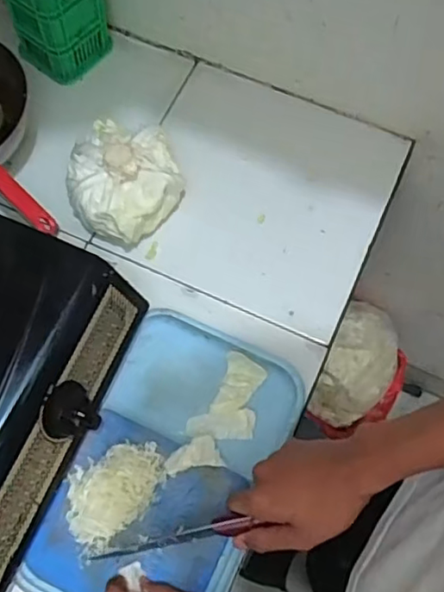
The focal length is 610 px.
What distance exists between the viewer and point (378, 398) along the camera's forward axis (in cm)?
110.9

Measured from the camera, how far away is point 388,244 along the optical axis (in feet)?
3.31

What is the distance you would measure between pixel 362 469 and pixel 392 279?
2.226 ft

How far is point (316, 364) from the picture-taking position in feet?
2.23

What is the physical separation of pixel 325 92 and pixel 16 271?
45.3 cm

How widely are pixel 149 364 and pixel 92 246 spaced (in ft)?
0.53

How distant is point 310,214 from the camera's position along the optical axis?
2.453 feet

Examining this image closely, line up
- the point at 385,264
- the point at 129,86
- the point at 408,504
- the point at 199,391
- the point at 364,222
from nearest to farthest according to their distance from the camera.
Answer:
the point at 408,504
the point at 199,391
the point at 364,222
the point at 129,86
the point at 385,264

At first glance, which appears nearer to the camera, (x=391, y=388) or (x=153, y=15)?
(x=153, y=15)

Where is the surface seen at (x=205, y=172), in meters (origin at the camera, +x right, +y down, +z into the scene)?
(-0.021, -0.155, 0.767)

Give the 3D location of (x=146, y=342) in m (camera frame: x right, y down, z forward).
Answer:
(-0.083, 0.051, 0.669)

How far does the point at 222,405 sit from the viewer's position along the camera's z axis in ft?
2.11

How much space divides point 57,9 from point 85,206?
24.0 cm

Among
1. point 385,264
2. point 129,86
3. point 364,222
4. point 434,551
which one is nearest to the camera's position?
point 434,551

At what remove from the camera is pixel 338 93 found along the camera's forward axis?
777mm

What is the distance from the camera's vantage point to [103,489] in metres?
0.57

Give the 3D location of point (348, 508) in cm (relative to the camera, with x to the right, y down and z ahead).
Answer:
(10.0, 16.8, 48.9)

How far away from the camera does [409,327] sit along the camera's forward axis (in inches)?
48.25

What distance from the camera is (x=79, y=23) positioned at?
2.424 feet

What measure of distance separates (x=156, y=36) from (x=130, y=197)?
28.1 centimetres

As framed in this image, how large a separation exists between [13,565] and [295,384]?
32.1 centimetres

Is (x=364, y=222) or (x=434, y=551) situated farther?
(x=364, y=222)

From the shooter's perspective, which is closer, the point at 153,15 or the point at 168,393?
the point at 168,393
